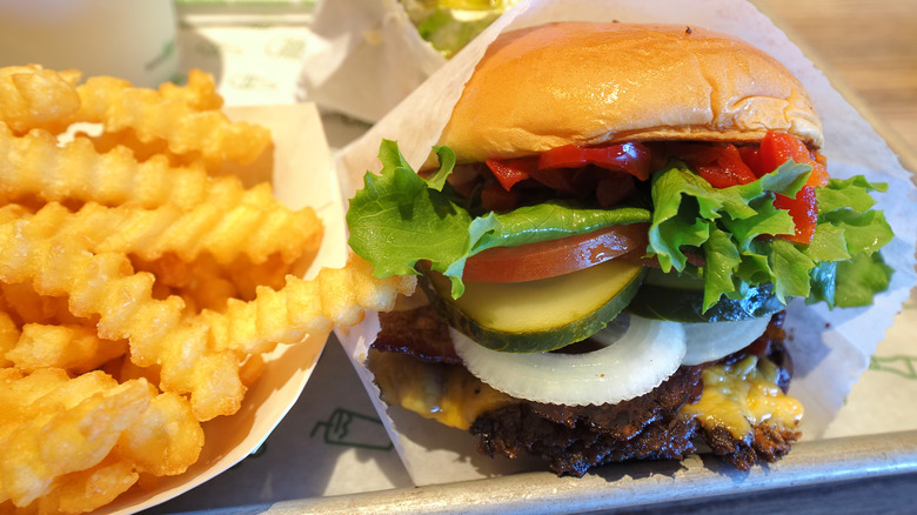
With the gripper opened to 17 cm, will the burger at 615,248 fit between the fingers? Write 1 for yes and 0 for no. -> 1
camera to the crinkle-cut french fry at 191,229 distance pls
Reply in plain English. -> About 21.4 cm from the camera.
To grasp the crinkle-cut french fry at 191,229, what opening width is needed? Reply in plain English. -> Around 1.3 cm, I'd say.
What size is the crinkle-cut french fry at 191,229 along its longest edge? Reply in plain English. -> About 7.6 cm.
